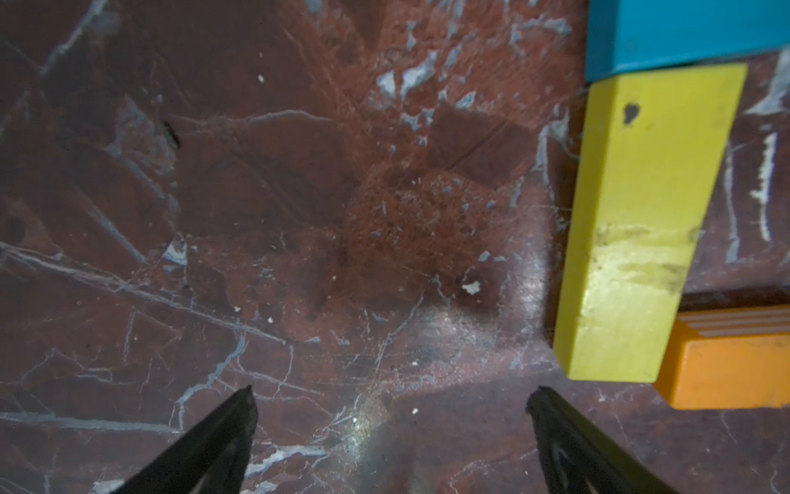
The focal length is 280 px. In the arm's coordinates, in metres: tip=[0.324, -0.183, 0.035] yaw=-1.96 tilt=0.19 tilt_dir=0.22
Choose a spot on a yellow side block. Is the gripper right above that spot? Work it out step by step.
Yellow side block: at (659, 115)
Where the gripper would land: (400, 351)
Gap right in the picture ≈ 0.067 m
Gap up in the picture ≈ 0.084 m
Picture right, in the arm's axes = (cos(yaw), sin(yaw)) = (cos(-1.96), sin(-1.96)) = (-0.379, -0.925)
Picture up, in the arm's axes = (-sin(yaw), cos(yaw)) = (0.925, -0.379)
Move = gap right · picture right + gap up · picture up = 0.067 · (-0.379, -0.925) + 0.084 · (0.925, -0.379) = (0.052, -0.094) m
Goal = tip + move = (0.324, -0.183) + (0.052, -0.094) = (0.376, -0.277) m
Distance to move = √(0.052² + (-0.094)²) = 0.107 m
Lined up (within 0.02 m)? 0.107 ≥ 0.02, so no
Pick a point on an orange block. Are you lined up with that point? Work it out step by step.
Orange block: at (717, 378)
Where the gripper would land: (400, 351)
Gap right in the picture ≈ 0.105 m
Gap up in the picture ≈ 0.010 m, ignoring height (the point only appears below the landing spot because of the viewpoint)
Picture right, in the arm's axes = (cos(yaw), sin(yaw)) = (cos(-1.96), sin(-1.96)) = (-0.379, -0.925)
Picture up, in the arm's axes = (-sin(yaw), cos(yaw)) = (0.925, -0.379)
Move = gap right · picture right + gap up · picture up = 0.105 · (-0.379, -0.925) + 0.010 · (0.925, -0.379) = (-0.031, -0.101) m
Goal = tip + move = (0.324, -0.183) + (-0.031, -0.101) = (0.293, -0.284) m
Distance to move = √((-0.031)² + (-0.101)²) = 0.106 m
Lined up (within 0.02 m)? 0.106 ≥ 0.02, so no
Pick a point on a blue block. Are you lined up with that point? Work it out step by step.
Blue block: at (643, 35)
Where the gripper would land: (400, 351)
Gap right in the picture ≈ 0.059 m
Gap up in the picture ≈ 0.101 m
Picture right, in the arm's axes = (cos(yaw), sin(yaw)) = (cos(-1.96), sin(-1.96)) = (-0.379, -0.925)
Picture up, in the arm's axes = (-sin(yaw), cos(yaw)) = (0.925, -0.379)
Move = gap right · picture right + gap up · picture up = 0.059 · (-0.379, -0.925) + 0.101 · (0.925, -0.379) = (0.071, -0.093) m
Goal = tip + move = (0.324, -0.183) + (0.071, -0.093) = (0.395, -0.276) m
Distance to move = √(0.071² + (-0.093)²) = 0.117 m
Lined up (within 0.02 m)? 0.117 ≥ 0.02, so no
